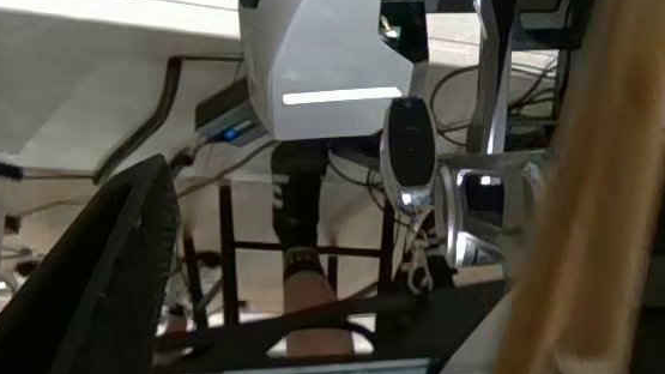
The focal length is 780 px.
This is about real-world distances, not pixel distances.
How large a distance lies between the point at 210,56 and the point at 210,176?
40.5cm

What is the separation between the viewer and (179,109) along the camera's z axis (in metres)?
1.303

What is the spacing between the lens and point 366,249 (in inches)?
66.78

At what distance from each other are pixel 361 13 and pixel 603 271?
24.42 inches

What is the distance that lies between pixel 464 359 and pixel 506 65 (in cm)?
42.8

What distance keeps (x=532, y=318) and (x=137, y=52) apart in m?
1.117

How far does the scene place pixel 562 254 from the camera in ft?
0.294

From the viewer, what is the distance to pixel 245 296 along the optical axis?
68.04 inches

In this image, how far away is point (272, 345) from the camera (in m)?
0.369

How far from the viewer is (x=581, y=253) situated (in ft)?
0.287

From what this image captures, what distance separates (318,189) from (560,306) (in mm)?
1384

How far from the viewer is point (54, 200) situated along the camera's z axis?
1.626 meters

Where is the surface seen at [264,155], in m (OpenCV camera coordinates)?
(-0.122, -0.058, 1.466)

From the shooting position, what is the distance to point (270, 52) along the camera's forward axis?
2.429 ft

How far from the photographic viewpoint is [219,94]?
1257mm

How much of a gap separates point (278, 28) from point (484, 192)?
23.6 cm

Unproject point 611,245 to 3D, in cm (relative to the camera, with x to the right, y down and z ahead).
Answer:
(3.2, 0.7, 8.5)

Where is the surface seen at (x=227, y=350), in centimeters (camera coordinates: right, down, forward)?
(-4.8, 7.7, 36.9)
